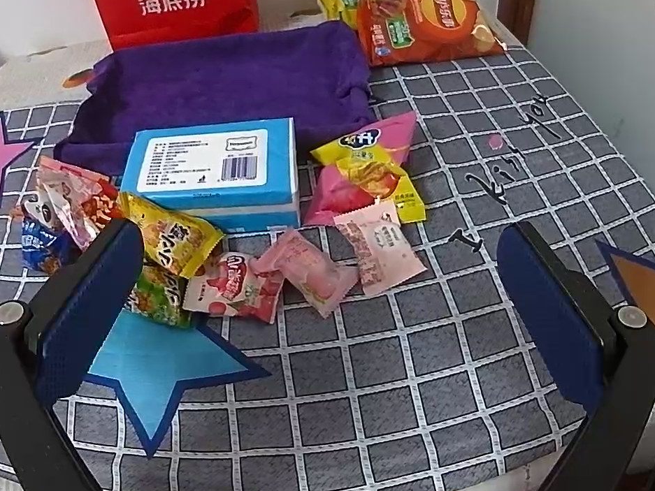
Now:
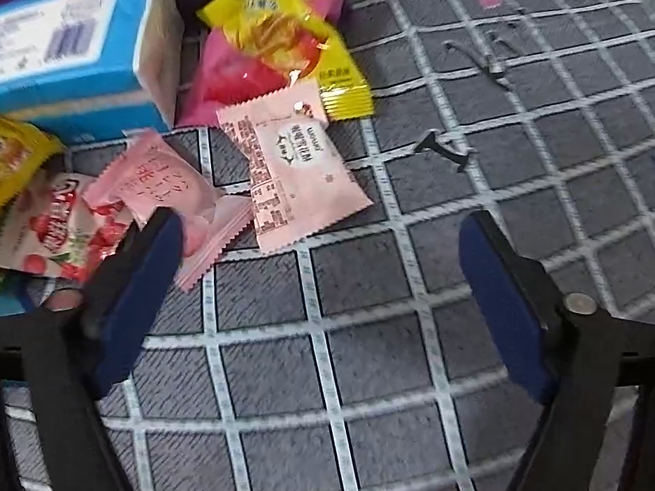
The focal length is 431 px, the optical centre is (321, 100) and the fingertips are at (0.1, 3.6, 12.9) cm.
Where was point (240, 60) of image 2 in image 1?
[347, 187]
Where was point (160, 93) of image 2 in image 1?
[296, 204]
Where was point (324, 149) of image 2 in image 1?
[400, 240]
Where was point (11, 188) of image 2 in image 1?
[198, 260]
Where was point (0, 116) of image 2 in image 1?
[179, 212]
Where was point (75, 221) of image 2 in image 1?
[248, 281]
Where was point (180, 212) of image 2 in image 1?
[318, 275]
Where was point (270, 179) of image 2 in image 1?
[371, 256]
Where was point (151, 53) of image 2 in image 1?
[295, 180]
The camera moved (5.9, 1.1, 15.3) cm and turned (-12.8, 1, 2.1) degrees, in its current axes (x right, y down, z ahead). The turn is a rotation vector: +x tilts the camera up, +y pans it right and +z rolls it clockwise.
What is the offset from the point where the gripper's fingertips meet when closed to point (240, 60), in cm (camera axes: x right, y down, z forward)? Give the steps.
In image 1: (347, 187)
Lens distortion: small
With the camera's turn undone = (347, 187) rotated by (12.8, -1, -2.1) degrees = (340, 89)
Disparity in x = 340 − 240 = 100 px
Pixels from centre = 340 − 321 = 19 px
Depth = (focal length × move right − pixels from centre × move ahead) ÷ disparity = (431 × 5.9 − 19 × 15.3) ÷ 100 = (2542.9 − 290.7) ÷ 100 = 2252.2 ÷ 100 = 22.5 cm
Right of the camera = (x − centre x) × depth ÷ focal length = (240 − 321) × 22.5 ÷ 431 = -4.2 cm
Down from the camera = (y − centre y) × depth ÷ focal length = (60 − 100) × 22.5 ÷ 431 = -2.1 cm
Offset = (right, down, depth) − fingertips = (-4.2, -2.1, 22.5) − (0.1, 3.6, 12.9) = (-4.3, -5.7, 9.6) cm
Between the fingers? no
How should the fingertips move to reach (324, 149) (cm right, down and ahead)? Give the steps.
In image 1: (400, 240)
Lens distortion: too large to triangulate
Depth ≈ 19.7 cm
Right of the camera = (x − centre x) × depth ÷ focal length = (324 − 321) × 19.7 ÷ 431 = 0.1 cm
Down from the camera = (y − centre y) × depth ÷ focal length = (149 − 100) × 19.7 ÷ 431 = 2.2 cm
Offset = (right, down, depth) − fingertips = (0.1, 2.2, 19.7) − (0.1, 3.6, 12.9) = (0.0, -1.4, 6.8) cm
Between the fingers? no
